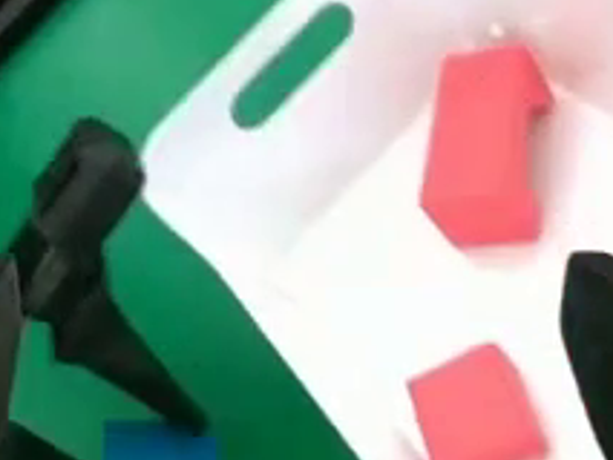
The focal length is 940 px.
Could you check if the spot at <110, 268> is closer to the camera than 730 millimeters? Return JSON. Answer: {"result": true}
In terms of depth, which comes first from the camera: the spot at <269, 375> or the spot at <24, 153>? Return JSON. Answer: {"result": "spot at <269, 375>"}
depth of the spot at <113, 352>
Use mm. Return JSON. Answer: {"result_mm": 305}
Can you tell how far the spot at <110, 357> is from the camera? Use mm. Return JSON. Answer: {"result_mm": 304}
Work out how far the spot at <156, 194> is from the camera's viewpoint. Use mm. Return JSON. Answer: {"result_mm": 306}
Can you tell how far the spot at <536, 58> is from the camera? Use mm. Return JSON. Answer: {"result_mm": 321}
